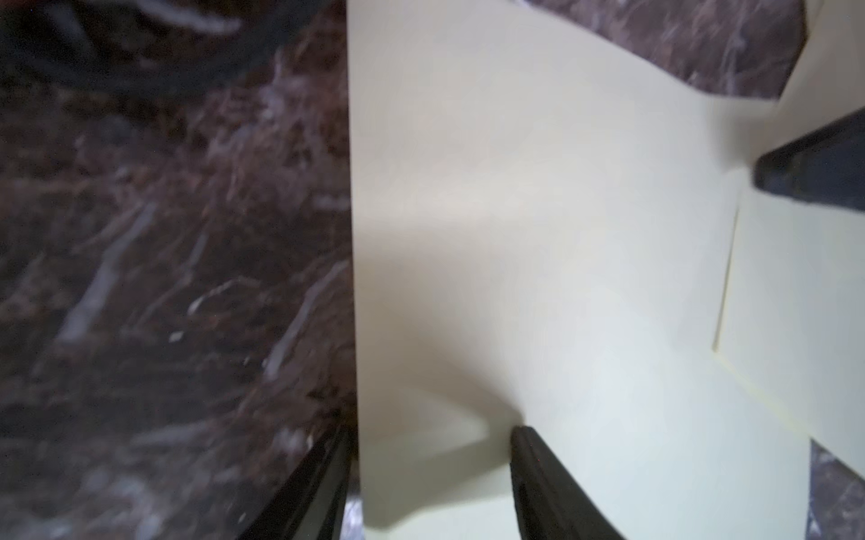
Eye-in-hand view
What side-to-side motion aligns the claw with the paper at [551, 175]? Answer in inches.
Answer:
right: 1.6
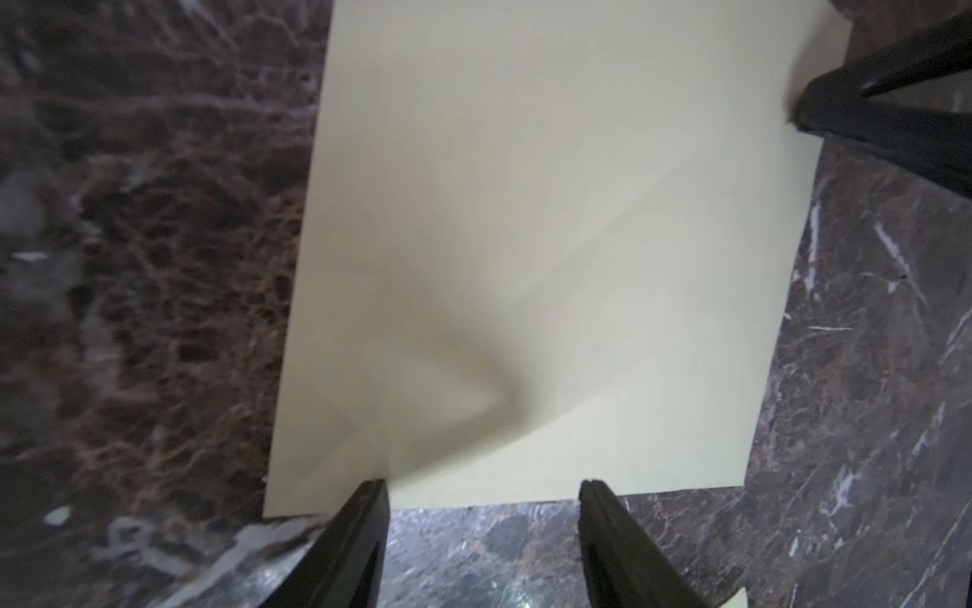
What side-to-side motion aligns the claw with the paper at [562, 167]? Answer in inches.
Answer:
right: 1.0
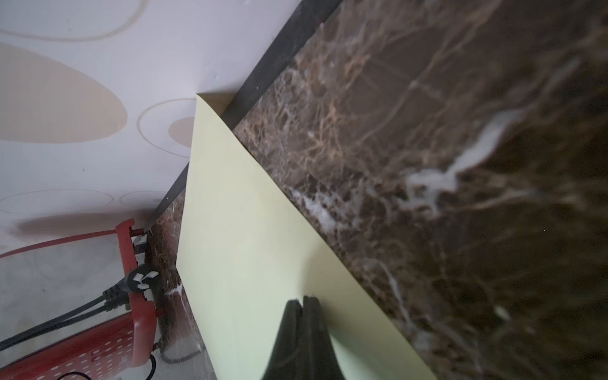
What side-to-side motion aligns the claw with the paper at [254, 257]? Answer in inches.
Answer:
left: 1.2
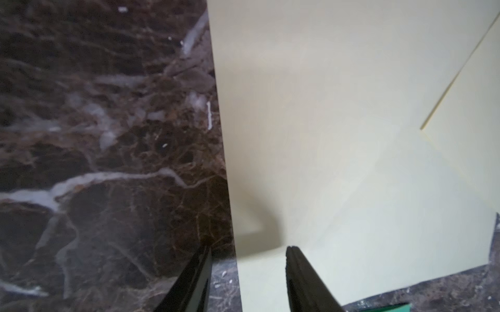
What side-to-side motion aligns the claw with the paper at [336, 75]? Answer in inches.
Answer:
right: 1.8
